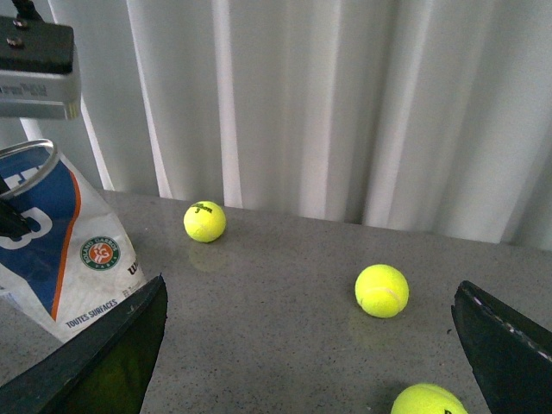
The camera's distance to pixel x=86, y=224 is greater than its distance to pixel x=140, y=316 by two hundred millimetres.
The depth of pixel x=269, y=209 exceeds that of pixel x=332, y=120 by one hundred sixty millimetres.
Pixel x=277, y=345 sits four hundred fourteen millimetres from the camera.
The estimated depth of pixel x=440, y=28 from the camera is four hundred seventy-one millimetres.
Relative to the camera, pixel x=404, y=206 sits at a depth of six hundred twenty-six millimetres.
